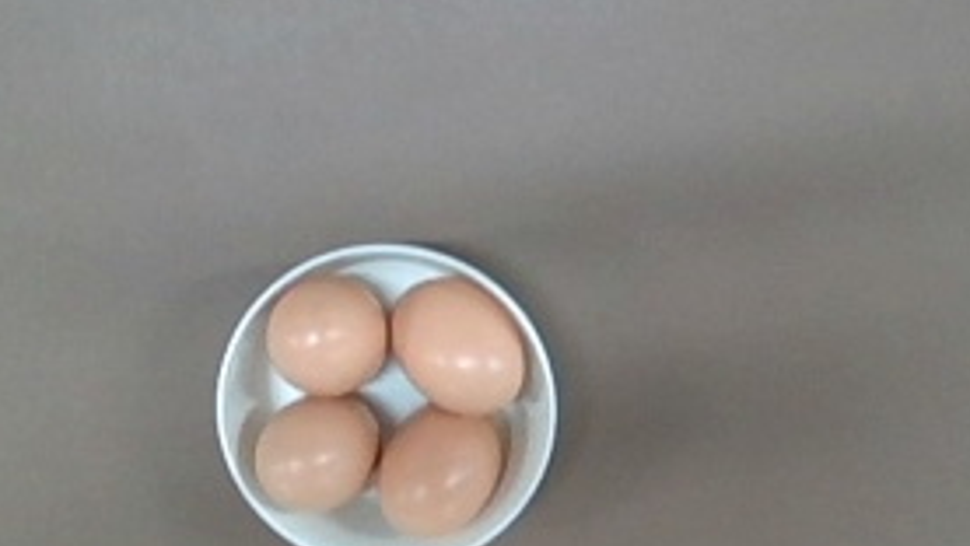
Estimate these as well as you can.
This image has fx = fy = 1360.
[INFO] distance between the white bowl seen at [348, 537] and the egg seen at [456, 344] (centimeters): 8.4
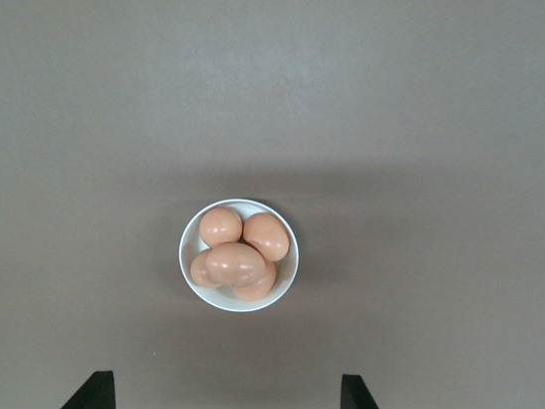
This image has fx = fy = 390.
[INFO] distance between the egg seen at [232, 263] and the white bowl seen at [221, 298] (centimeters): 6.6
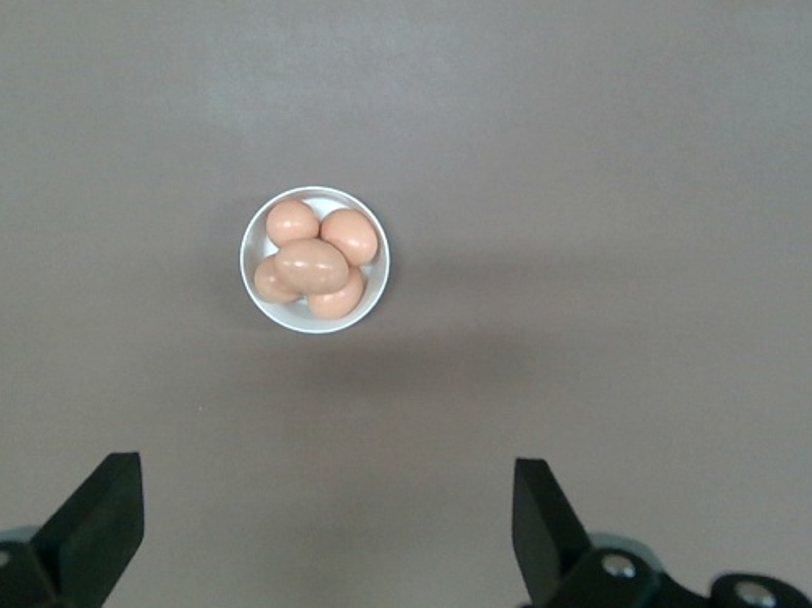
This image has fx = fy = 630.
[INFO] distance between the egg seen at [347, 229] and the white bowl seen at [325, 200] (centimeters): 4.1
